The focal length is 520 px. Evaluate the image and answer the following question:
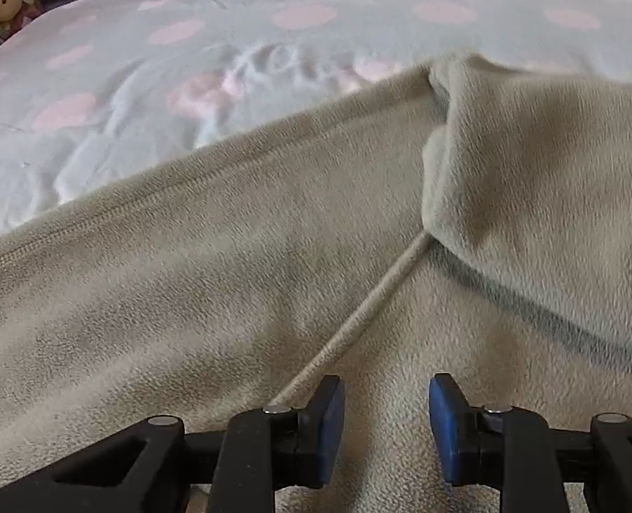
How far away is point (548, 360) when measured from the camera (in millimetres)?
203

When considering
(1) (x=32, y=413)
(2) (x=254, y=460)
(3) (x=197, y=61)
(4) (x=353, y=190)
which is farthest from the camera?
(3) (x=197, y=61)

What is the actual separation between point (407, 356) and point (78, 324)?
164 millimetres

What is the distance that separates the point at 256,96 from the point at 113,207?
16.0cm

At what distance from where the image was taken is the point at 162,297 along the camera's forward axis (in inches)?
9.91

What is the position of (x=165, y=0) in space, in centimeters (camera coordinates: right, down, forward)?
(-22.7, -36.6, 66.9)

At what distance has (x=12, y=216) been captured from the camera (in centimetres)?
34.5

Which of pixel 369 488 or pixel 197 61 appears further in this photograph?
pixel 197 61

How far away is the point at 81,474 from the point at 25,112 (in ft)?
1.701

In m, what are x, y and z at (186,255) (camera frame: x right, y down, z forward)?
(-0.069, -0.001, 0.271)

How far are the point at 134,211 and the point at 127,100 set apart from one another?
0.622ft

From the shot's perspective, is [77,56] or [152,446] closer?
[152,446]

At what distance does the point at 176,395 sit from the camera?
0.209 metres

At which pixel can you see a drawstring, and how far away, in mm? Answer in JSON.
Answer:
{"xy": [366, 300], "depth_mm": 234}

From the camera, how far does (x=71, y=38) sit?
635 mm

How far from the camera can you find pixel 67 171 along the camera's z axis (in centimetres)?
37.5

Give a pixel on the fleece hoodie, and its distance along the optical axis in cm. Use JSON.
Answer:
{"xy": [177, 328], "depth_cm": 23.6}

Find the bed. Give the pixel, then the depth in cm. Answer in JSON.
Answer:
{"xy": [247, 27], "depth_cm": 52.8}

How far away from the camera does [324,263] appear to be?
0.835ft

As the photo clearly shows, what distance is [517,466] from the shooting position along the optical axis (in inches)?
2.93
